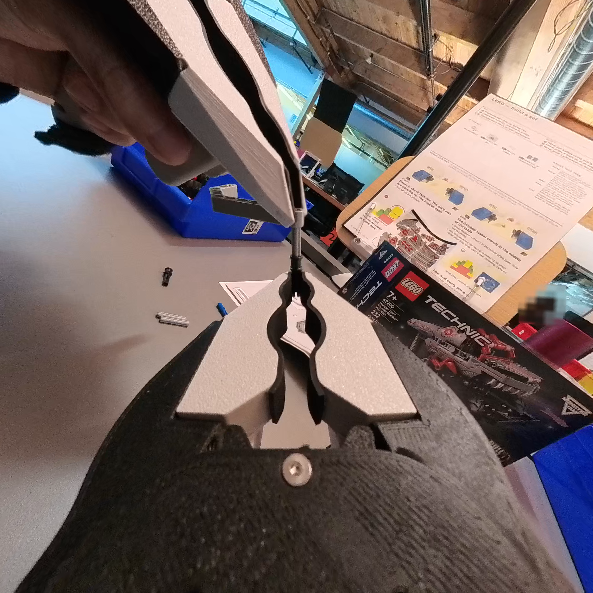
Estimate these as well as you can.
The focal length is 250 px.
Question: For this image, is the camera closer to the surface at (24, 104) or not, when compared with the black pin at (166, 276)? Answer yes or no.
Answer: no

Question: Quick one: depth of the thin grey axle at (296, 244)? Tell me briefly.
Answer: It's about 127 mm away.

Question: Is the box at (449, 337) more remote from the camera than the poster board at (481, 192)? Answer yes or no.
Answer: no

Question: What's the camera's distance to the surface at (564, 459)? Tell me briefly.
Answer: Close to 364 mm.

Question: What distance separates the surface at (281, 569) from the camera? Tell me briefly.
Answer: 38 mm from the camera.

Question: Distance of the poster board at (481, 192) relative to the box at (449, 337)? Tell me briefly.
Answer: 312 mm or so.

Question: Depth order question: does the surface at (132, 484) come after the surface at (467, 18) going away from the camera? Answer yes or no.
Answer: no

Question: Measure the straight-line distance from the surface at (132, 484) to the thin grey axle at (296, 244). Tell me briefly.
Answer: Roughly 106 mm in a straight line.

